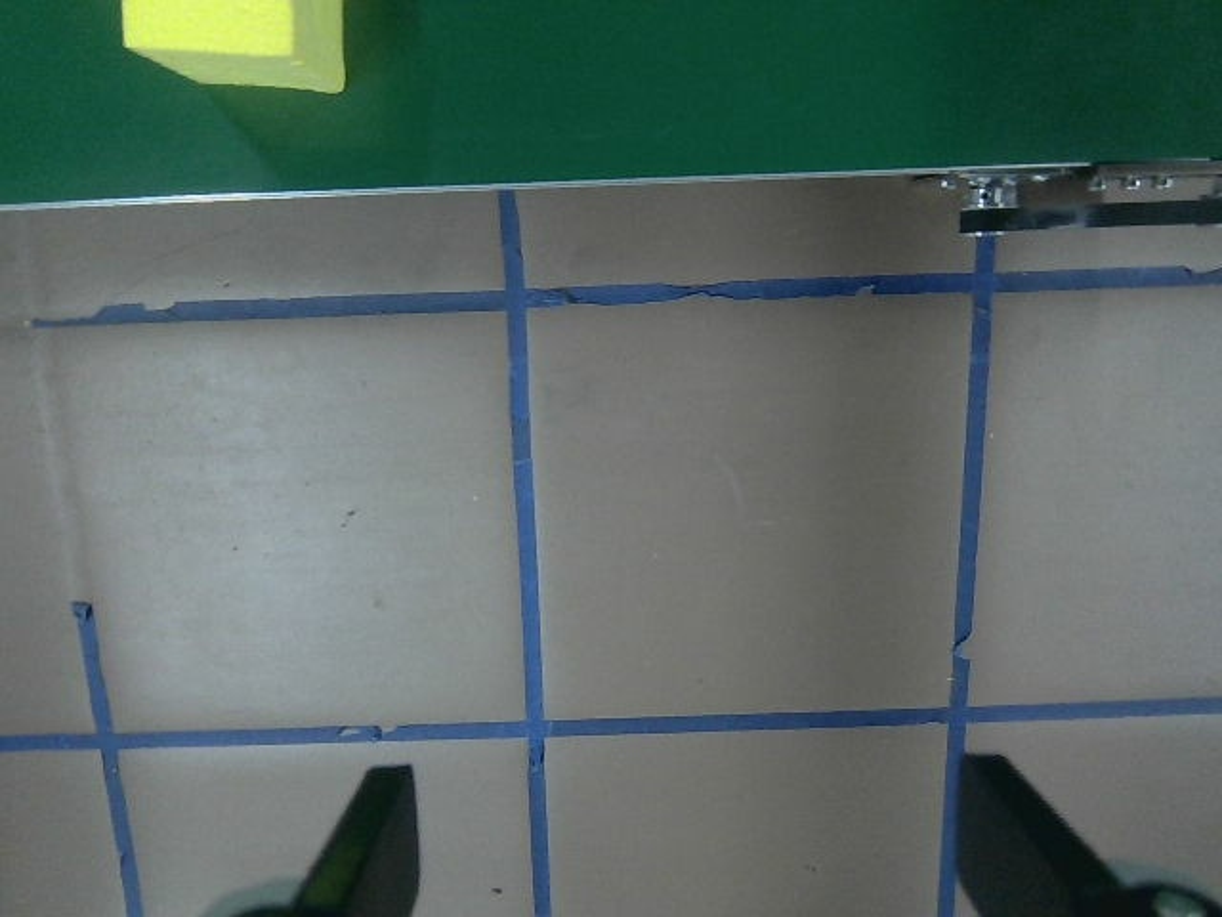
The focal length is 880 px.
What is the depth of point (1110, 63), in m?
0.362
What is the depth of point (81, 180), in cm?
37.0
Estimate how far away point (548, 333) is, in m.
0.454
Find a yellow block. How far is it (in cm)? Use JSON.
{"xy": [243, 42], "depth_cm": 31.9}
